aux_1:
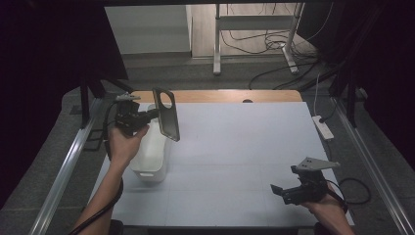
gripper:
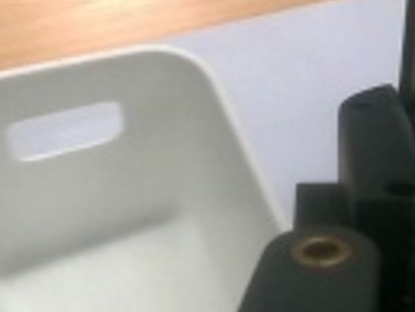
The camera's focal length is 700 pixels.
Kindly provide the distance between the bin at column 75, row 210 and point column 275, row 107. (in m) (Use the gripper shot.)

Somewhere around 0.120 meters.

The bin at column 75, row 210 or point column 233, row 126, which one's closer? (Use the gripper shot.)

Going with point column 233, row 126.

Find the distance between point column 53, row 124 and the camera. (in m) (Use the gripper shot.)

It's roughly 0.350 meters from the lens.

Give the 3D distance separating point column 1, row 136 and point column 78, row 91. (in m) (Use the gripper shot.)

They're about 0.030 meters apart.

